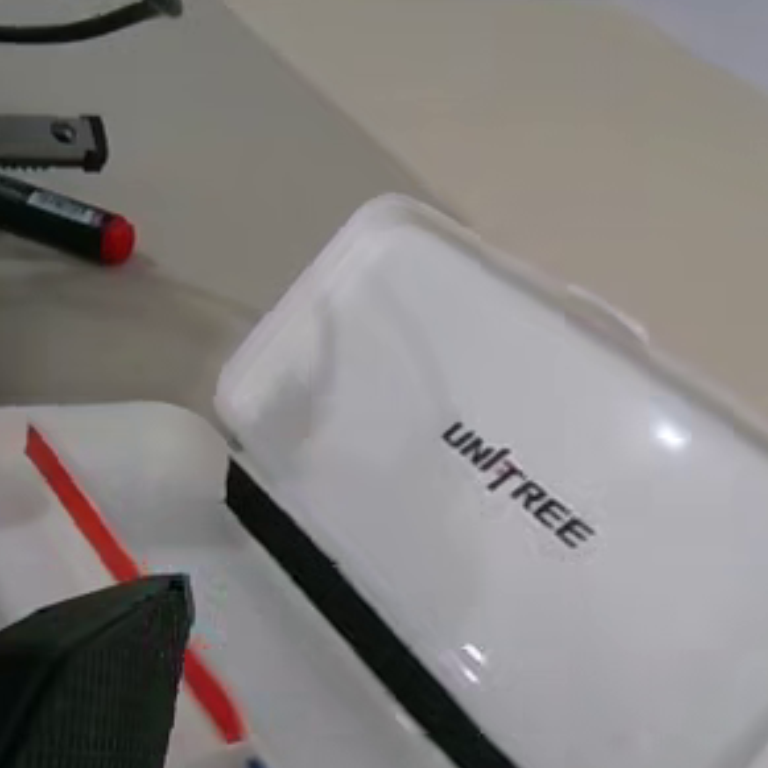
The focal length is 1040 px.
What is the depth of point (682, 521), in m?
0.223
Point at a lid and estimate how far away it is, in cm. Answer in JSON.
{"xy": [642, 581], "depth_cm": 22.4}
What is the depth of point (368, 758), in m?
0.242
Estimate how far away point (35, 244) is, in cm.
38.2
